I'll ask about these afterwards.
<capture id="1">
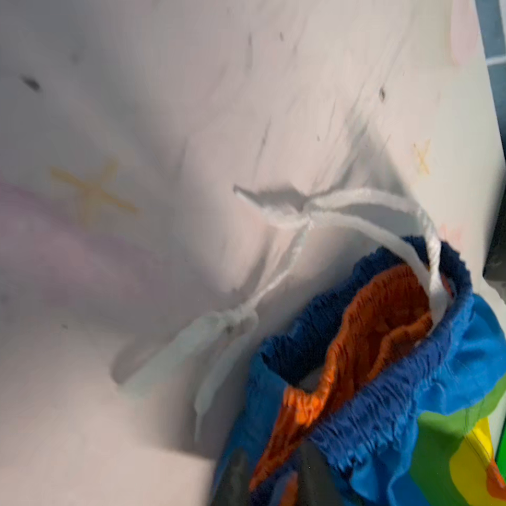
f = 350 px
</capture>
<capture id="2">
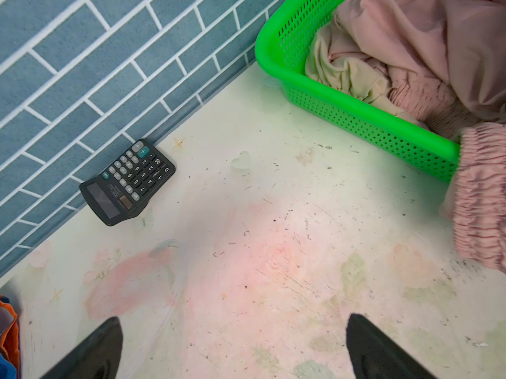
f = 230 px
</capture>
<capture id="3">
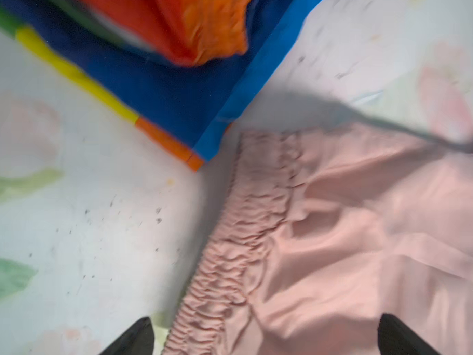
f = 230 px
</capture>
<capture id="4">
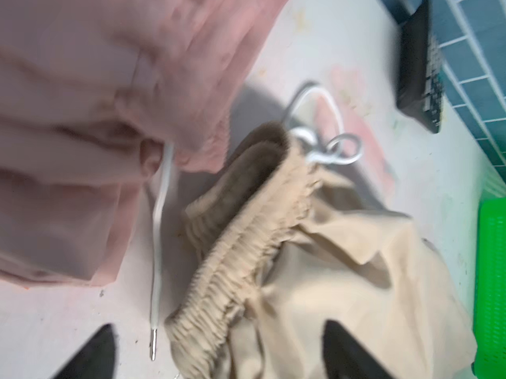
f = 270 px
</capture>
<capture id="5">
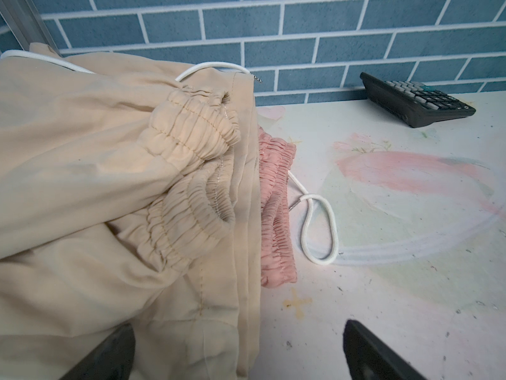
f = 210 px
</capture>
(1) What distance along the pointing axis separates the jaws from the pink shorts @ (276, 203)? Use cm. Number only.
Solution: 9.8
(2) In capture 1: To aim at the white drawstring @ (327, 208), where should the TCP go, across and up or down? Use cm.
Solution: right 2.7 and up 3.2
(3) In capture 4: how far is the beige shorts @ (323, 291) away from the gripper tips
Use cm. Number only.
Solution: 9.8
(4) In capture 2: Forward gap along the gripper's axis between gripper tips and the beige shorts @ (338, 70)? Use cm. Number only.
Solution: 26.9
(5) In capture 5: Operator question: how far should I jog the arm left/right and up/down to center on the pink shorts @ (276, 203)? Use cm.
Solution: right 3.4 and up 0.9
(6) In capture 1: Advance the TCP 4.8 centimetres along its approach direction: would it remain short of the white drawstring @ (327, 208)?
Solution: yes
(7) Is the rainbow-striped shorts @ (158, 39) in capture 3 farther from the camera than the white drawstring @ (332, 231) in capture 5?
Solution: no
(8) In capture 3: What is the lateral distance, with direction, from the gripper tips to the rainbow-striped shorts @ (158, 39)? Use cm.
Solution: left 5.7
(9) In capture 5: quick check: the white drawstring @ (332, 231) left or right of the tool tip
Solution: right
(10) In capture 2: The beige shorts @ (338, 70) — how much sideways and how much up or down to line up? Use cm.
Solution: right 14.0 and up 8.6
